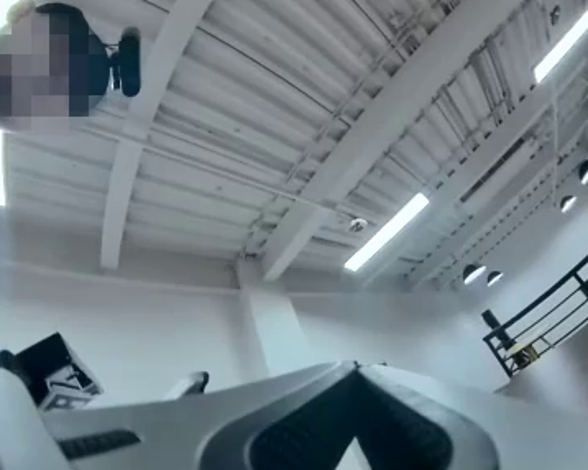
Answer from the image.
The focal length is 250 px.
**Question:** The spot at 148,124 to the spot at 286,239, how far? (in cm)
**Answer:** 163.3 cm.

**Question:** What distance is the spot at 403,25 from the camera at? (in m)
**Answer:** 1.494 m.

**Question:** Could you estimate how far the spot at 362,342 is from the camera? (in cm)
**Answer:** 330.5 cm.

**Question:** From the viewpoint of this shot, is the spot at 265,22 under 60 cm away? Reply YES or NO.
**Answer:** NO.

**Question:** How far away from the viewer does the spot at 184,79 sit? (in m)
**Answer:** 1.541 m.

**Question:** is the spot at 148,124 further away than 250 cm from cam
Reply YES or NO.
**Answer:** NO.

